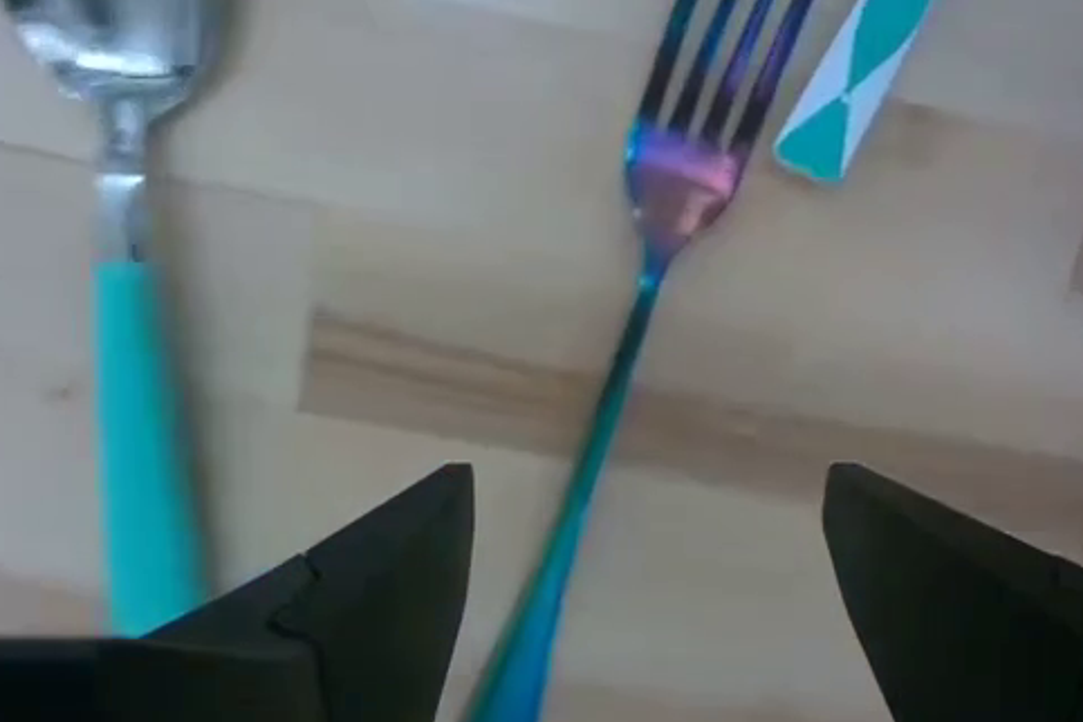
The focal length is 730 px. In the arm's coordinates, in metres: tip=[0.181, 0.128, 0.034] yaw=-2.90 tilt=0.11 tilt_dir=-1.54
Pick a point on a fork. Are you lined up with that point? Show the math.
Fork: at (685, 162)
Spot straight below the gripper: (623, 391)
Gap right in the image ≈ 0.012 m
Gap up in the image ≈ 0.048 m
Image right, in the arm's axes = (cos(yaw), sin(yaw)) = (cos(-2.90), sin(-2.90)) = (-0.971, -0.239)
Image up, in the arm's axes = (-sin(yaw), cos(yaw)) = (0.239, -0.971)
Move = gap right × image right + gap up × image up = 0.012 × (-0.971, -0.239) + 0.048 × (0.239, -0.971) = (0.000, -0.049) m
New position = tip + move = (0.181, 0.128) + (0.000, -0.049) = (0.181, 0.079) m
Distance to move = √(0.000² + (-0.049)²) = 0.049 m
Lined up (within 0.02 m)? 0.049 ≥ 0.02, so no
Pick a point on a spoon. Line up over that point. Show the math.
Spoon: at (113, 14)
Spot straight below the gripper: (623, 391)
Gap right in the image ≈ -0.098 m
Gap up in the image ≈ 0.075 m
Image right, in the arm's axes = (cos(yaw), sin(yaw)) = (cos(-2.90), sin(-2.90)) = (-0.971, -0.239)
Image up, in the arm's axes = (-sin(yaw), cos(yaw)) = (0.239, -0.971)
Move = gap right × image right + gap up × image up = -0.098 × (-0.971, -0.239) + 0.075 × (0.239, -0.971) = (0.113, -0.049) m
New position = tip + move = (0.181, 0.128) + (0.113, -0.049) = (0.294, 0.079) m
Distance to move = √(0.113² + (-0.049)²) = 0.123 m
Lined up before the move (within 0.02 m)? 0.123 ≥ 0.02, so no
